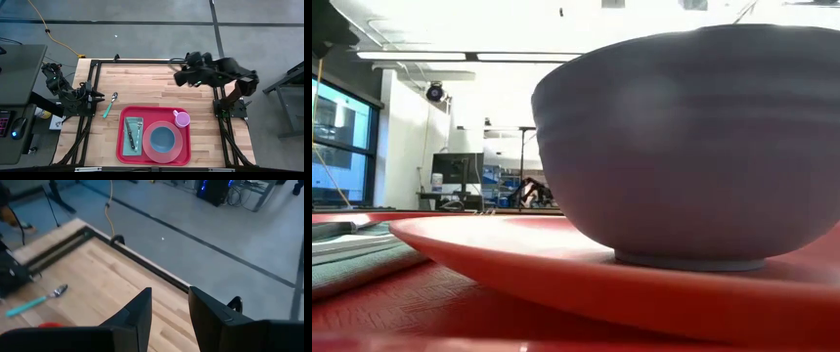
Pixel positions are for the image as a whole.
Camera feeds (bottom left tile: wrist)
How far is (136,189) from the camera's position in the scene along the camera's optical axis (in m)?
2.898

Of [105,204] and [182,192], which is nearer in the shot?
[105,204]

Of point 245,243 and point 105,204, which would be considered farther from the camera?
point 105,204

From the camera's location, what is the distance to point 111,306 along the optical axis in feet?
1.795

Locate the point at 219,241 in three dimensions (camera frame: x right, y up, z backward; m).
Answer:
(0.883, 0.342, -2.101)

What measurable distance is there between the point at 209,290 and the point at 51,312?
1428 millimetres

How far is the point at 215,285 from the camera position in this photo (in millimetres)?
1649

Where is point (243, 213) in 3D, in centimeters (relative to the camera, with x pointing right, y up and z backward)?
(149.0, 90.2, -258.3)

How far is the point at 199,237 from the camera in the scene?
212.8 centimetres

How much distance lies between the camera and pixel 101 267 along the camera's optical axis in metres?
0.649

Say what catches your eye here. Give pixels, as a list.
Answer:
- yellow cable (106, 212)

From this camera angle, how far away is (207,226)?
2.302 metres

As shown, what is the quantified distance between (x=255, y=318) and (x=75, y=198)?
304.4cm

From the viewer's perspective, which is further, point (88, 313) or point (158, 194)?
point (158, 194)

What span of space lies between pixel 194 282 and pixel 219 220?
129.5 centimetres

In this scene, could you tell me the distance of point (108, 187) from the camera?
2883 millimetres

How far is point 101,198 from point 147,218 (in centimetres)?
92.5

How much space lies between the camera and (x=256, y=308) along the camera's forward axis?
1.508 m
